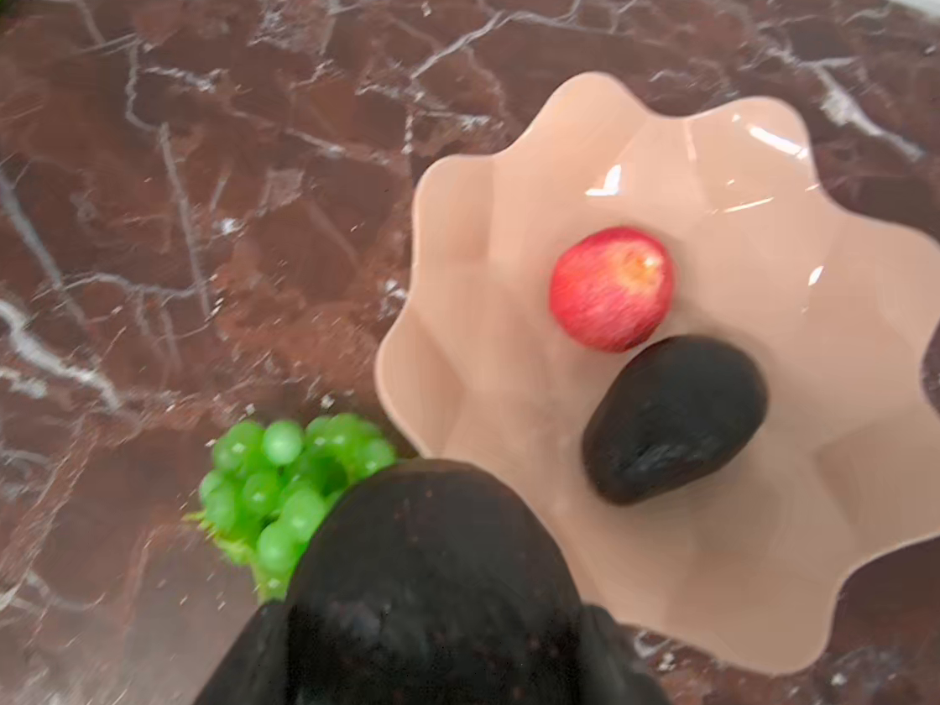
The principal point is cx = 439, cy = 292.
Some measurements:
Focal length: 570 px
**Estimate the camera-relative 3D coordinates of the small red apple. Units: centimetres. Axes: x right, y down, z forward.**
(8.9, -0.5, 27.0)

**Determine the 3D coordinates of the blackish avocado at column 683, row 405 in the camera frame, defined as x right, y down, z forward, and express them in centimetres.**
(11.1, 4.0, 24.3)

